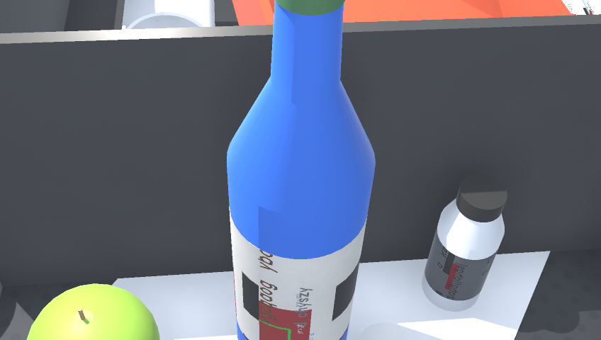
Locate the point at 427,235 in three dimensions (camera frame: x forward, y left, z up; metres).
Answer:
(0.528, -0.094, -0.049)

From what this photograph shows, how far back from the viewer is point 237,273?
1.348ft

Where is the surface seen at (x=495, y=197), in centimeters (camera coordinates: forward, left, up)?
(45.0, -12.3, -1.7)

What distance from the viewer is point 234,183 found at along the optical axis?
35.1 cm

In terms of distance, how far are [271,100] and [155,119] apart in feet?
0.38

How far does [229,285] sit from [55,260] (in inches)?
4.92

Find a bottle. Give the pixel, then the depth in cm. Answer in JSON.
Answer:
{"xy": [465, 244], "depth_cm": 46.3}

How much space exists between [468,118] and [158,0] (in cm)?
28.1

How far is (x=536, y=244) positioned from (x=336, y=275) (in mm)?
232

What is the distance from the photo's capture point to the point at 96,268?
518 mm

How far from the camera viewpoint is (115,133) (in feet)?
1.38

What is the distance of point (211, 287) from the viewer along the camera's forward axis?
0.53 metres

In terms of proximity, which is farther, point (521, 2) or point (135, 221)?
point (521, 2)

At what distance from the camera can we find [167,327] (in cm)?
50.4

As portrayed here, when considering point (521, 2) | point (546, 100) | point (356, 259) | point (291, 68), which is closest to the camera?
point (291, 68)

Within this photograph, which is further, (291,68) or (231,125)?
(231,125)

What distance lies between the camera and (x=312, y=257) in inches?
14.39

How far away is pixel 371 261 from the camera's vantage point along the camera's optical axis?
21.53 inches
